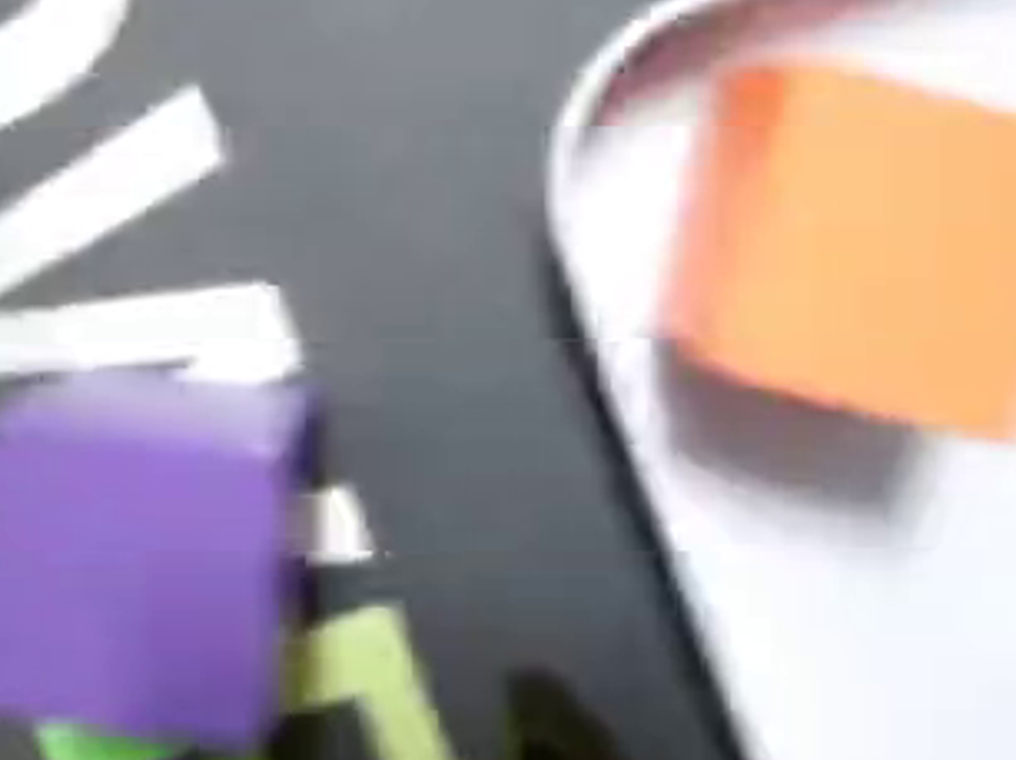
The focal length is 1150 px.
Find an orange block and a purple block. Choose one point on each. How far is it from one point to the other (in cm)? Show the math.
Orange block: pixel (878, 233), depth ≈ 8.4 cm
Purple block: pixel (141, 572), depth ≈ 8.8 cm
Gap across the image ≈ 6.0 cm
Depth gap = 8.8 - 8.4 = 0.4 cm
Total distance = sqrt(gap across the image^2 + depth gap^2) = sqrt(6.0^2 + 0.4^2) = 6.0 cm
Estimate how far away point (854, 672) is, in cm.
11.1
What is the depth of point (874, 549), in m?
0.109
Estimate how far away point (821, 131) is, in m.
0.084
